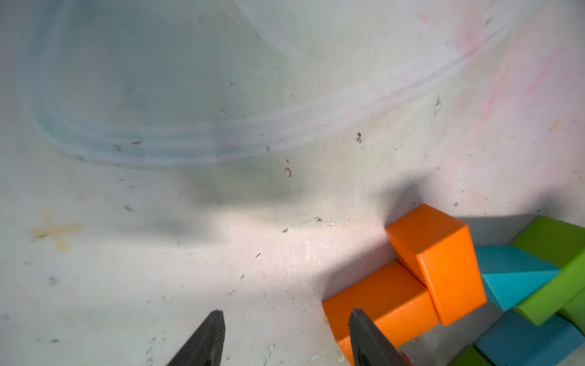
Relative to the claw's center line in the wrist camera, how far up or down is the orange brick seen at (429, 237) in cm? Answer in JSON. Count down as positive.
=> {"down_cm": -1.8}
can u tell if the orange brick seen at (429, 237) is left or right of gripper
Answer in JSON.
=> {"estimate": "right"}
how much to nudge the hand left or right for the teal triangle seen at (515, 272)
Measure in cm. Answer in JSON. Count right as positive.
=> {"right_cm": 13.7}
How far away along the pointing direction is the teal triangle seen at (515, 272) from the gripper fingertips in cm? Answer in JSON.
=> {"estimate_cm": 2.7}
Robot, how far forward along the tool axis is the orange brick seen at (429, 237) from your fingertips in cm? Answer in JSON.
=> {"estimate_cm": 2.6}
